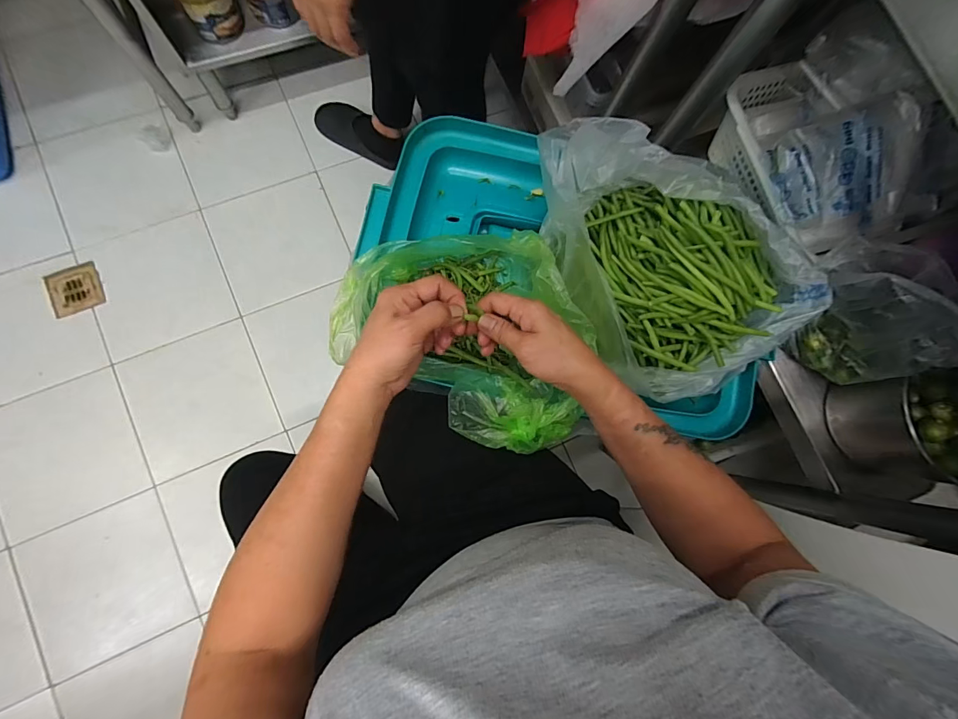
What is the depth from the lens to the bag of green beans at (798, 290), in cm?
42.8
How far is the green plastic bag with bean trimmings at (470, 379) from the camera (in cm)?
45.2
